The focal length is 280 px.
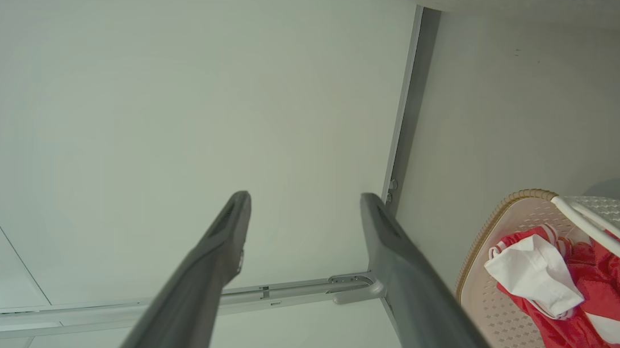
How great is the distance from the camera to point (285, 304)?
90.0cm

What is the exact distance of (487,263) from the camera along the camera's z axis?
410 millimetres

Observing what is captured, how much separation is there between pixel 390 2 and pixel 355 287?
862 mm

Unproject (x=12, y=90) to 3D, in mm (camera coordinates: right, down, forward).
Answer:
(-694, -197, 586)

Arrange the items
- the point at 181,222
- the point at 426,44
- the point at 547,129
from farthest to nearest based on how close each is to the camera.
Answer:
the point at 181,222, the point at 426,44, the point at 547,129

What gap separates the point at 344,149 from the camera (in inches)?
31.81

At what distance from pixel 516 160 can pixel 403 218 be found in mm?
472

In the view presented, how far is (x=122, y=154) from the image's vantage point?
2.319ft

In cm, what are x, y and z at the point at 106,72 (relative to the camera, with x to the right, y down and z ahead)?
(-47.1, -23.5, 61.1)

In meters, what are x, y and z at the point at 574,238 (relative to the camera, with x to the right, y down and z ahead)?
(0.351, 0.086, 0.373)

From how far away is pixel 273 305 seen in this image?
894 millimetres

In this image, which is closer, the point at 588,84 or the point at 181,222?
the point at 588,84

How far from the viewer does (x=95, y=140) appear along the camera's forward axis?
2.212 feet

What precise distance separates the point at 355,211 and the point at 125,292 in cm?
86.4

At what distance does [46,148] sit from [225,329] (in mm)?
699

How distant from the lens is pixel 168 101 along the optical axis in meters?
0.666

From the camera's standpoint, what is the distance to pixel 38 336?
0.778m

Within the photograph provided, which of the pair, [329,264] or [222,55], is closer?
[222,55]

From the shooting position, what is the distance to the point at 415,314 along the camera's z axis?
6.7 cm

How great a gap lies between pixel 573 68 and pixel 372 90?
0.397 m

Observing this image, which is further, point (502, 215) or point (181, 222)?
point (181, 222)

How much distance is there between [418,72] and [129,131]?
0.759 metres

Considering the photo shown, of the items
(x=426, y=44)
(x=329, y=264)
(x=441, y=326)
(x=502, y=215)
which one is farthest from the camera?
(x=329, y=264)
